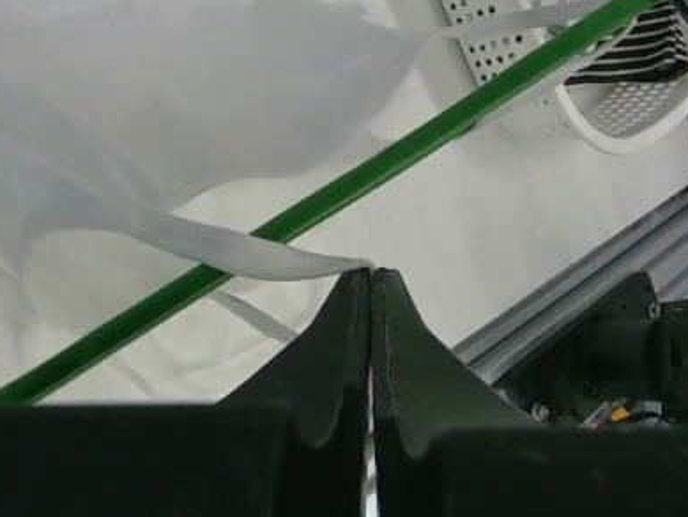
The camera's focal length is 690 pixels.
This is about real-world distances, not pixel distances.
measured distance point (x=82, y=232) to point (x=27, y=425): 32.6 centimeters
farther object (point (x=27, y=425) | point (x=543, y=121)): point (x=543, y=121)
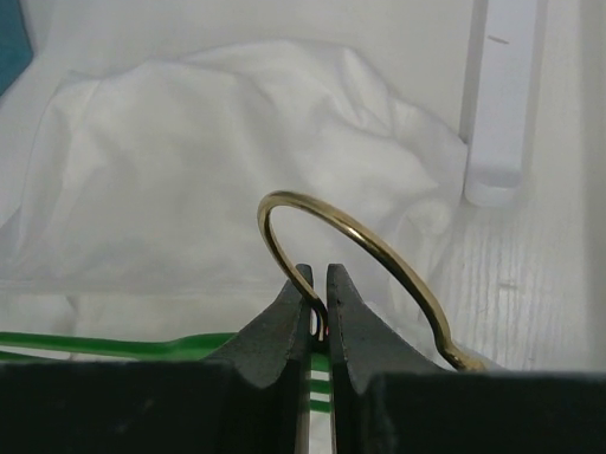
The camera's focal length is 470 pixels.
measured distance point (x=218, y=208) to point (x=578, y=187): 22.1 centimeters
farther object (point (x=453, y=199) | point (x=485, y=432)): point (x=453, y=199)
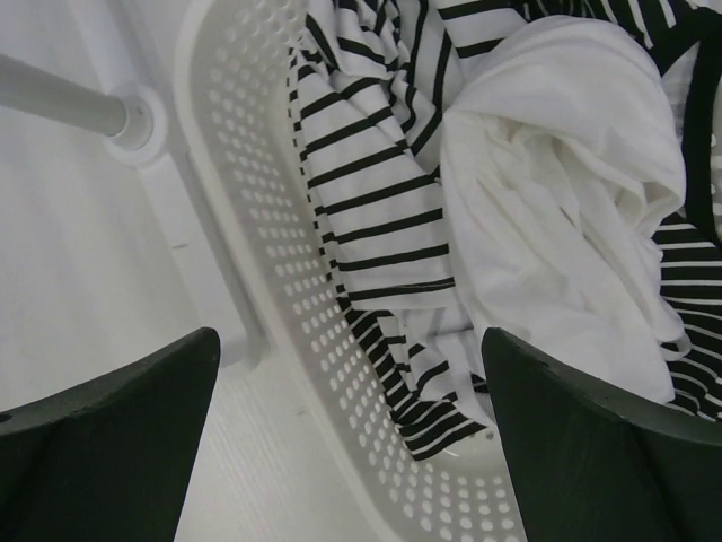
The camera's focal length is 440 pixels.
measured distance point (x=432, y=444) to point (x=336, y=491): 9.1 centimeters
